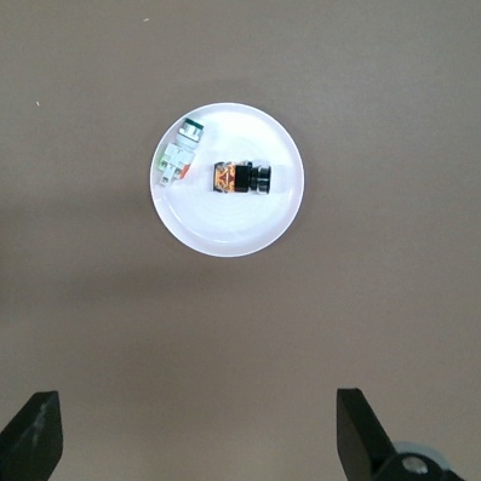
In gripper coordinates, the vertical delta from the gripper's pointing axis to the plate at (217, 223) is 1.7 centimetres up.
Moving straight along its axis, the tool tip reaches the level of the plate after 42.8 centimetres.
